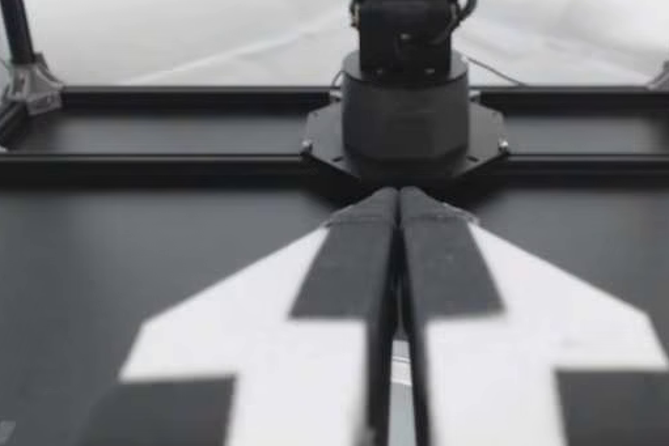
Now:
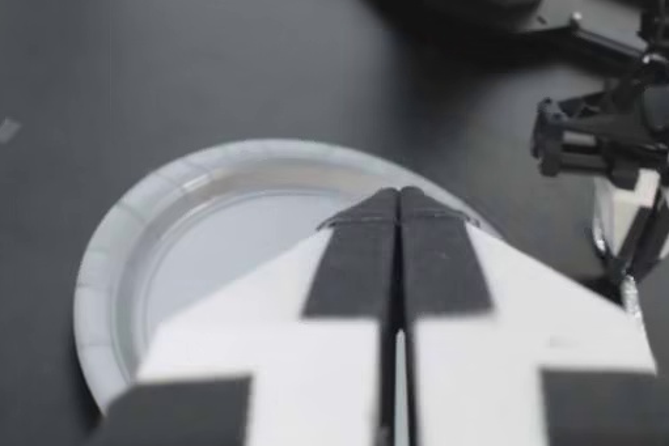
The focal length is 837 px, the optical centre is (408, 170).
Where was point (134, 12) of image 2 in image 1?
[101, 282]
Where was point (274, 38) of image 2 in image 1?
[234, 261]
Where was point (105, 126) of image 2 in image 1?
[96, 396]
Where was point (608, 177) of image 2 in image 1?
hidden
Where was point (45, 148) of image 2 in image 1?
[44, 436]
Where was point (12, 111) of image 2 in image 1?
[7, 412]
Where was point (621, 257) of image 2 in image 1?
hidden
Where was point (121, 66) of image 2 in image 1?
[99, 335]
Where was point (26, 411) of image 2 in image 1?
out of view
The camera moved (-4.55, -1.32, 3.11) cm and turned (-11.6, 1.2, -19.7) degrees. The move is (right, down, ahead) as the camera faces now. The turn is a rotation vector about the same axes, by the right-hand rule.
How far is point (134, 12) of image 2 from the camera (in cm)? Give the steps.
In image 1: (101, 282)
Lens distortion: small
With the camera's turn undone = (101, 282) rotated by (11.6, -1.2, 19.7) degrees = (88, 1)
Parallax in x = 88 − 134 = -46 px
Pixels from centre = 88 − 408 = -320 px
Depth = (focal length × move right − pixels from centre × move ahead) ÷ parallax = (837 × (-4.55) − (-320) × 3.11) ÷ (-46) = (-3808.35 − (-995.2)) ÷ (-46) = -2813.15 ÷ (-46) = 61.2 cm
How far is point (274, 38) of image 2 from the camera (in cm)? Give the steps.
In image 1: (234, 261)
Lens distortion: small
With the camera's turn undone = (234, 261) rotated by (11.6, -1.2, 19.7) degrees = (223, 26)
Parallax in x = 223 − 274 = -51 px
Pixels from centre = 223 − 408 = -185 px
Depth = (focal length × move right − pixels from centre × move ahead) ÷ parallax = (837 × (-4.55) − (-185) × 3.11) ÷ (-51) = (-3808.35 − (-575.35)) ÷ (-51) = -3233 ÷ (-51) = 63.4 cm
